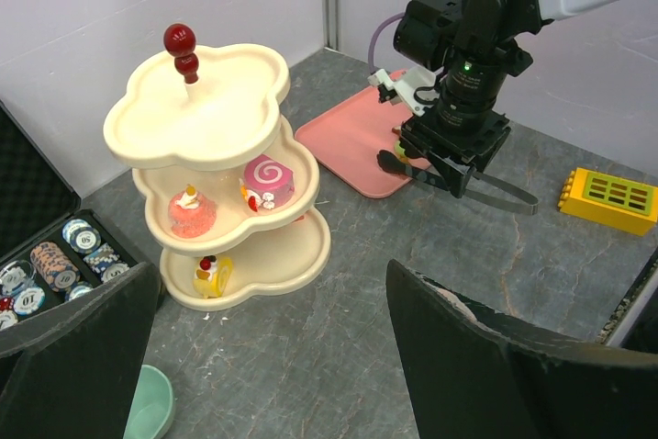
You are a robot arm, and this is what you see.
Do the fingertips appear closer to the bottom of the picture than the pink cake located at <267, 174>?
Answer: Yes.
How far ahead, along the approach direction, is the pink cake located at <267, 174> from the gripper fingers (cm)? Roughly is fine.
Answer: Approximately 25 cm.
